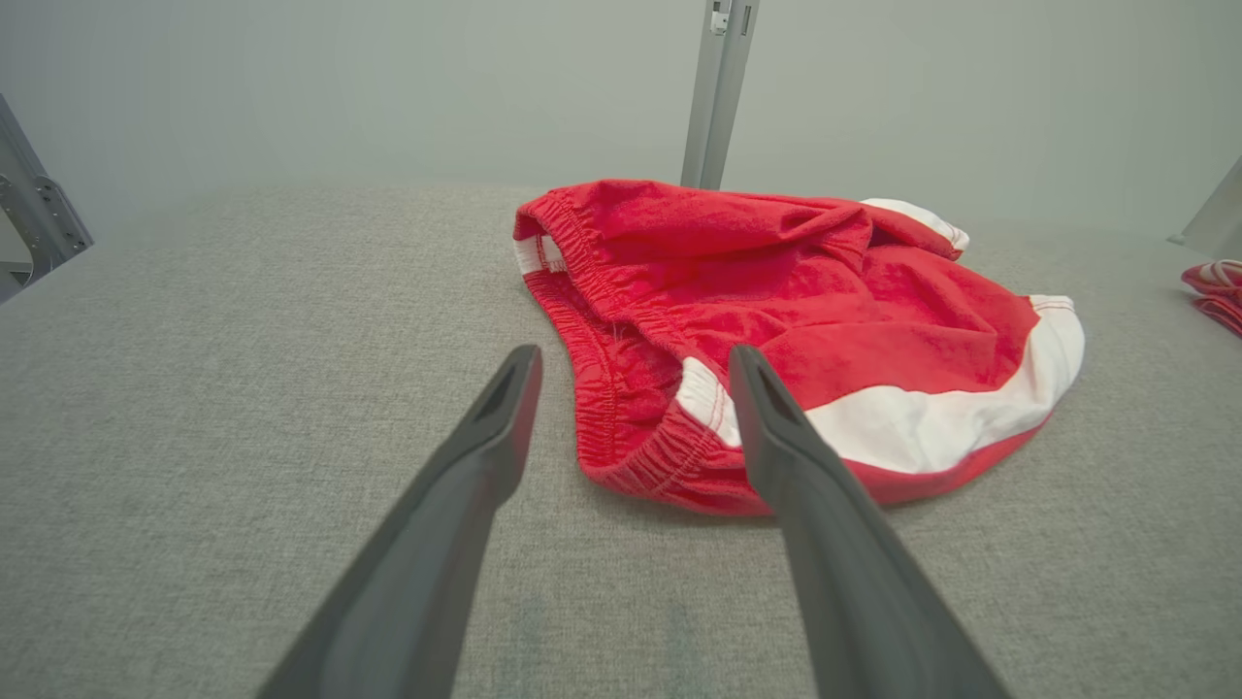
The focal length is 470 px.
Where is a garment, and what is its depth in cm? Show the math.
Pixel: (925, 360)
Edges: (563, 338), (1073, 377)
Size in the image = √((1073 - 563)² + (377 - 338)²) = 511 px
Real size ≈ 25.3 cm
Depth = focal length × real size / size in the image = 470 × 25.3 / 511 = 23.3 cm
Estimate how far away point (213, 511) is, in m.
0.163
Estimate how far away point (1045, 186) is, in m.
0.808
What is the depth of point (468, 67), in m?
0.632
